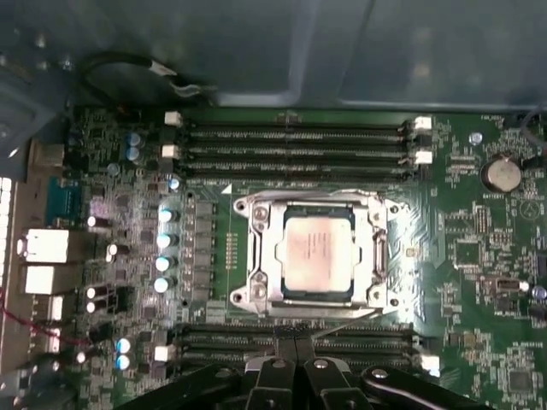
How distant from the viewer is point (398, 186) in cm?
21.0

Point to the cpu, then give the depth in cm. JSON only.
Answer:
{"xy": [316, 251], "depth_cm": 19.9}

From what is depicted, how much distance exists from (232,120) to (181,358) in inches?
5.76

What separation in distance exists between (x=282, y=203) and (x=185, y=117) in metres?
0.078

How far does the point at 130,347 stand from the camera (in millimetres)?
196

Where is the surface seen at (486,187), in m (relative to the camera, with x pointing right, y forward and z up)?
(0.133, 0.208, 0.013)

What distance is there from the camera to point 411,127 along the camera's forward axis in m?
0.200

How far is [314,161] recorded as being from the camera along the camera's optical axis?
209mm

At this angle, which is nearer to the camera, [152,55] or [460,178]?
[152,55]

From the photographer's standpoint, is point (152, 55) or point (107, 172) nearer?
point (152, 55)

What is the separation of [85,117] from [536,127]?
288 millimetres

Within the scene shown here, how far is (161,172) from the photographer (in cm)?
19.9

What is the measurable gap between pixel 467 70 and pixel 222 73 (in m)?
0.125

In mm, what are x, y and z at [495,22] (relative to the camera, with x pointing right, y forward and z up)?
(87, 131, 72)

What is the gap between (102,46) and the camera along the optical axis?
0.155 metres

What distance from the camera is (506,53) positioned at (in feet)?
0.495

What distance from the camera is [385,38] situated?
14.3cm

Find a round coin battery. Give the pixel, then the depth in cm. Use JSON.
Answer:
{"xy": [502, 173], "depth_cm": 20.4}
